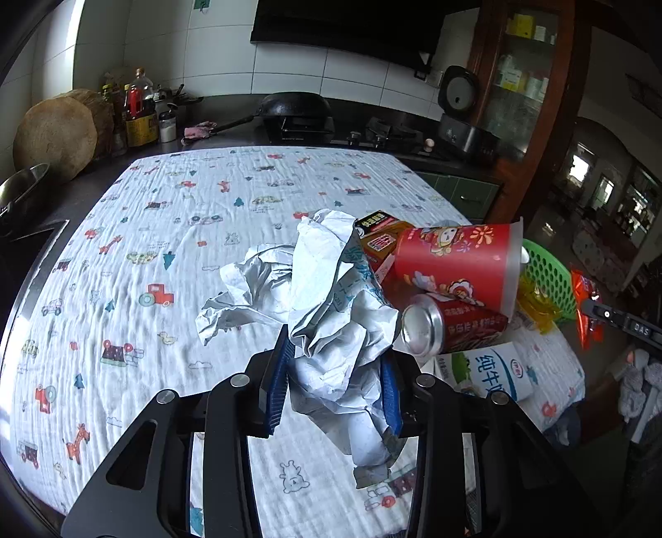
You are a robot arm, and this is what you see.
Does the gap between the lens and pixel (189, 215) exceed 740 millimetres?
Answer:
No
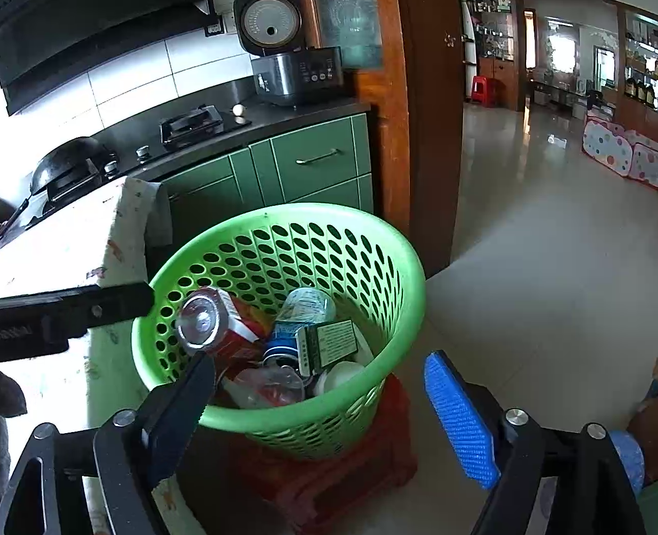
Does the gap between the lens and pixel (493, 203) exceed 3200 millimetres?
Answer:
No
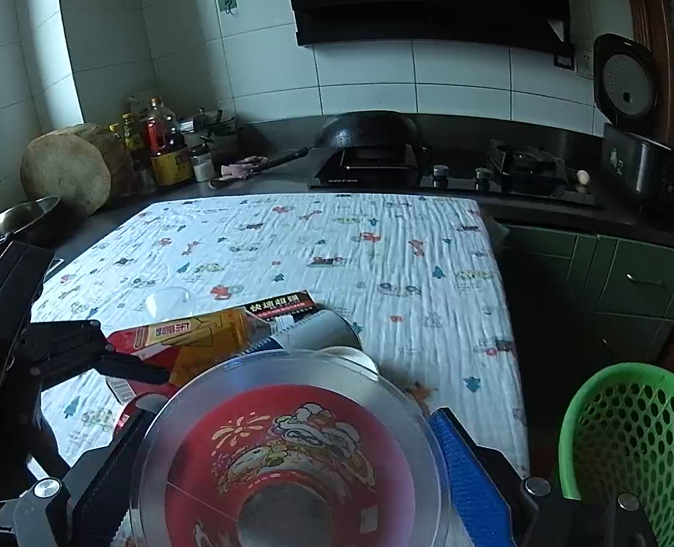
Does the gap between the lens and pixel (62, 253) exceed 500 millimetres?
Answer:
Yes
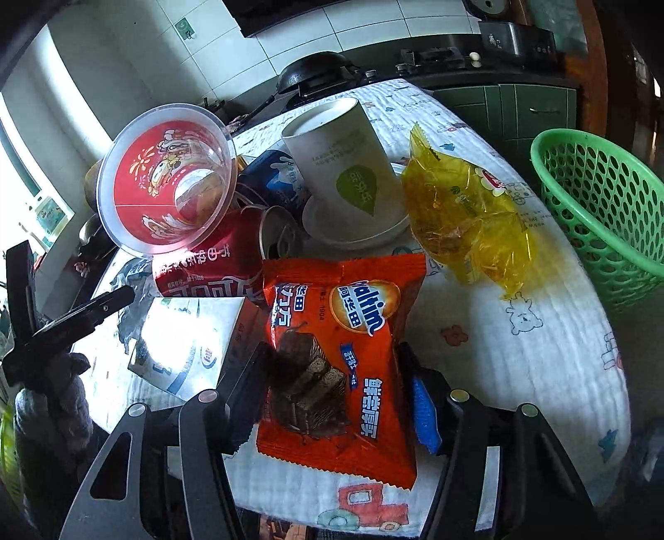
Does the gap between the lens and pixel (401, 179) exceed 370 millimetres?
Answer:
No
